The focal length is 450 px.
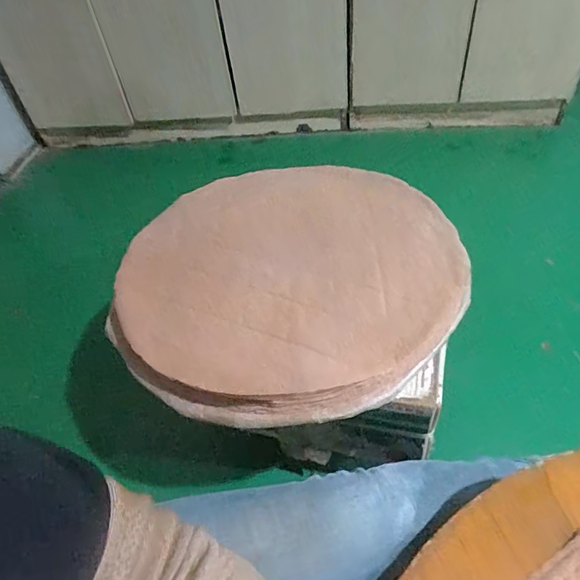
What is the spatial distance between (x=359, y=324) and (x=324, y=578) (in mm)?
305

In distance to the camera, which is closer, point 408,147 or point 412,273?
point 412,273

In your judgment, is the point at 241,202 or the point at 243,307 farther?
the point at 241,202

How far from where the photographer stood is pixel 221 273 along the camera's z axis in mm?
726

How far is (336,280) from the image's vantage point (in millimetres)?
672

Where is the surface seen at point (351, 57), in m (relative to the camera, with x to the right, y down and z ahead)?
(0.200, -0.757, 1.452)

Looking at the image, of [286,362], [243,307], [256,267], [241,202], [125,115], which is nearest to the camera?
[286,362]

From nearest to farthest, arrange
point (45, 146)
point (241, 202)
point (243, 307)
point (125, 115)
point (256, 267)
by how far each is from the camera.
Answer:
point (243, 307) → point (256, 267) → point (241, 202) → point (125, 115) → point (45, 146)

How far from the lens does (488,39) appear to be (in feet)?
4.537

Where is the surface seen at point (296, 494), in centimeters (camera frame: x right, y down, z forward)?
(0.6, 20.3, 44.2)

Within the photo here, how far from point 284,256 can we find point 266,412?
262 mm

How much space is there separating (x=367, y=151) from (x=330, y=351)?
1.165m

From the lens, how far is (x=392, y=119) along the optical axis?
1.465 metres

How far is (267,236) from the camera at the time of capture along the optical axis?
75.1 cm

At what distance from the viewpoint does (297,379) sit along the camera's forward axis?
0.542 meters

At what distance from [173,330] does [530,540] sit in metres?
0.475

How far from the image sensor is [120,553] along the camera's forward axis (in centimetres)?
25.1

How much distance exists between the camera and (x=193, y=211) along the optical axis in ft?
2.649

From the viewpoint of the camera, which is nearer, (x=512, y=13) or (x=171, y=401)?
(x=171, y=401)

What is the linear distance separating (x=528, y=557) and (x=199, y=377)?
39.0cm

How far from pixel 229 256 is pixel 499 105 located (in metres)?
1.157

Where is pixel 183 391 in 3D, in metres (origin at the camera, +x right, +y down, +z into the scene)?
(-0.137, 0.130, 0.576)

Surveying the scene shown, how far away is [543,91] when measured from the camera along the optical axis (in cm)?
143.6
